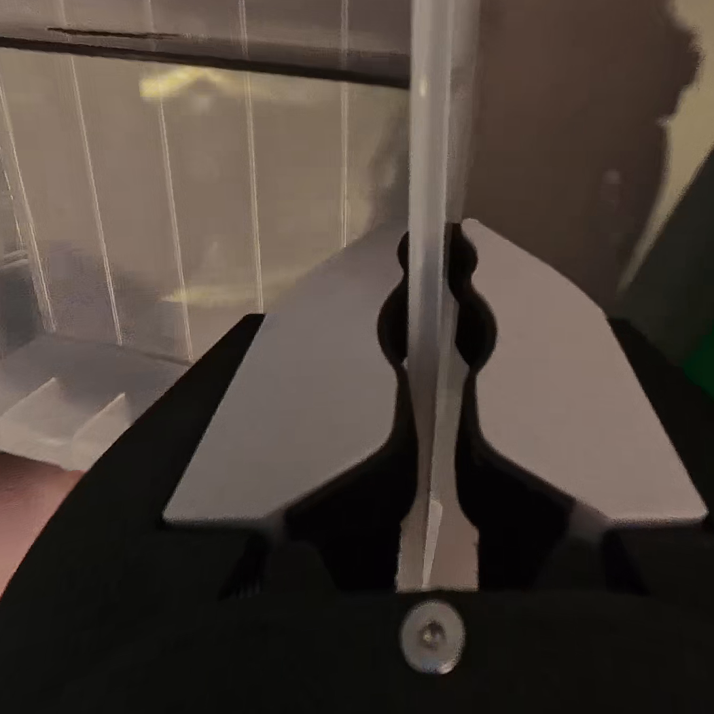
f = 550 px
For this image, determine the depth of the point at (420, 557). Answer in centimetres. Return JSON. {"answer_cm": 14.5}
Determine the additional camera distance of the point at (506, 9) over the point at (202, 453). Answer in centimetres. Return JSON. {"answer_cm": 6.6}
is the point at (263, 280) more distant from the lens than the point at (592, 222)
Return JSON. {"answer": true}
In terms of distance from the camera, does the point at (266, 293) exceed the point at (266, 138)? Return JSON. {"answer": true}
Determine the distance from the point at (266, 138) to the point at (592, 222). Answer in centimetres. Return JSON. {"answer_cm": 12.1}
